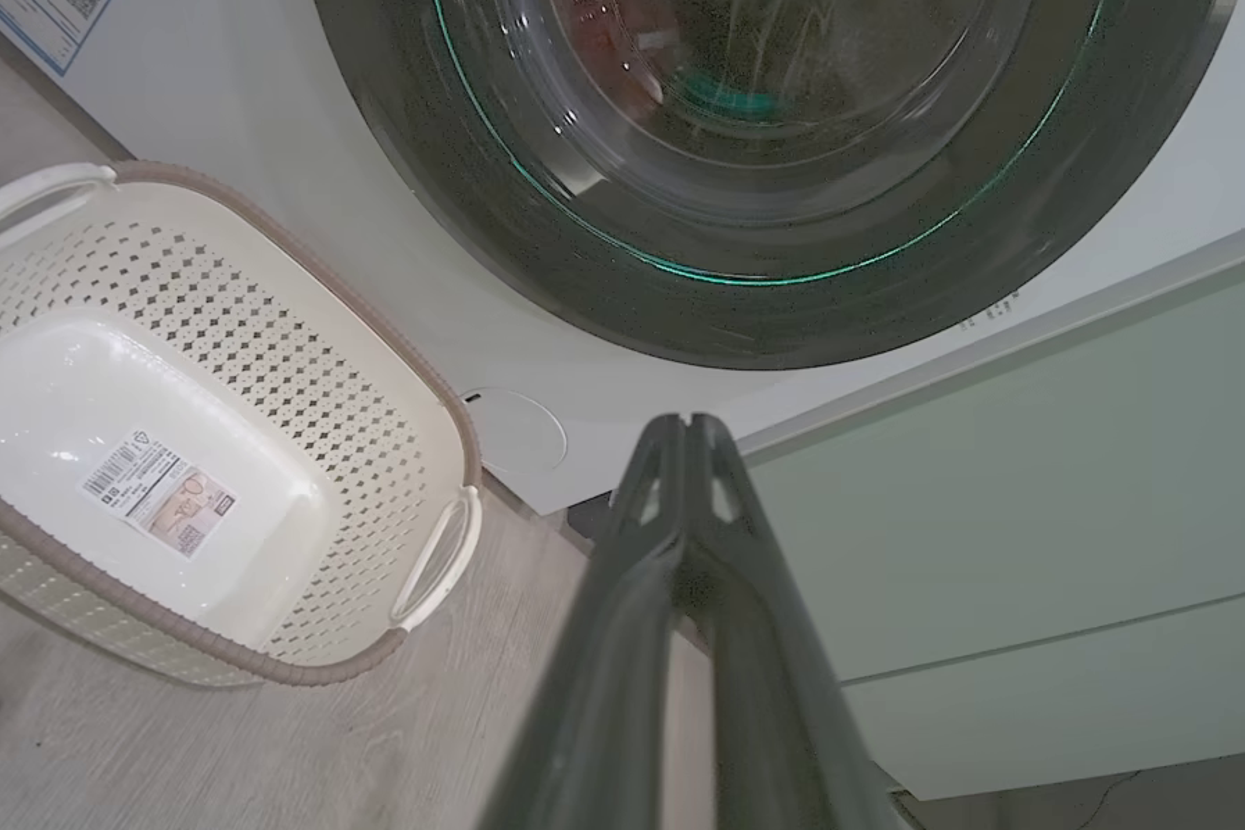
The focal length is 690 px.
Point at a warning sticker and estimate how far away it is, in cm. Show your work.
Location: (149, 487)
Endpoints: (107, 456), (213, 530)
Size in the image = √((213 − 107)² + (530 − 456)²) = 129 px
Actual size ≈ 8.2 cm
Depth = focal length × actual size / size in the image = 690 × 8.2 / 129 = 43.9 cm
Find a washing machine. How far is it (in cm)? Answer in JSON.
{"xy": [729, 140], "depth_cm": 45.5}
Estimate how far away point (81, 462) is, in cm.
42.7
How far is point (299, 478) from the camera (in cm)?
54.2
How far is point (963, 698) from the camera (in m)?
0.879
